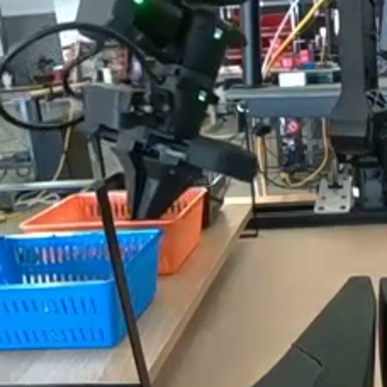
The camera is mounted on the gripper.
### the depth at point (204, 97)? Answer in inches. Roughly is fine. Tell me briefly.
The camera sees point (204, 97) at a depth of 20 in.

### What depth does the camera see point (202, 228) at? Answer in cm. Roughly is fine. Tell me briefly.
Measured from the camera, point (202, 228) is 66 cm away.

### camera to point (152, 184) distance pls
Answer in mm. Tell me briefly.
Point (152, 184) sits 510 mm from the camera.

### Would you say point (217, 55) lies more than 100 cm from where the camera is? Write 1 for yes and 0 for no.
0

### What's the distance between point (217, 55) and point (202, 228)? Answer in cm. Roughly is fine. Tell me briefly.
The distance of point (217, 55) from point (202, 228) is about 22 cm.

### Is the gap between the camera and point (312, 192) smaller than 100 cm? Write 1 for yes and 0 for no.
1

